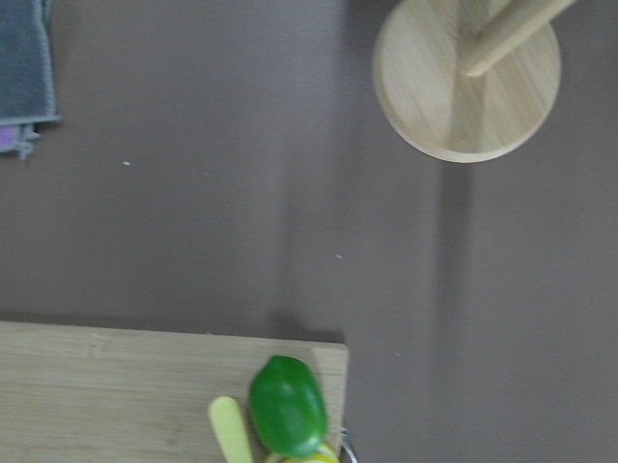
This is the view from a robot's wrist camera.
Say whether the surface at (430, 340) is located less than 160 millimeters from the camera that shot this.
Options: Yes | No
No
how far away is the surface at (78, 147) from the surface at (8, 423)
Options: 102 millimeters | 211 millimeters
211 millimeters
If I'm looking through this camera, how far away is the surface at (78, 147)?
Options: 190 millimeters | 343 millimeters | 617 millimeters
343 millimeters
I want to know how far the surface at (8, 423) is from the camera.
Options: 192 millimeters | 113 millimeters | 67 millimeters | 325 millimeters
325 millimeters
distance camera the surface at (180, 84)
Options: 348 millimeters | 642 millimeters
348 millimeters
Along the viewing direction, how far away is the surface at (270, 258)?
Options: 348 millimeters | 671 millimeters | 180 millimeters
348 millimeters
Any idea how far the surface at (270, 258) is from the surface at (180, 84)?
Options: 25 millimeters | 83 millimeters | 45 millimeters | 153 millimeters
153 millimeters
What's the z-distance of the surface at (103, 176) from the camera?
Options: 1162 millimeters | 631 millimeters | 343 millimeters
343 millimeters
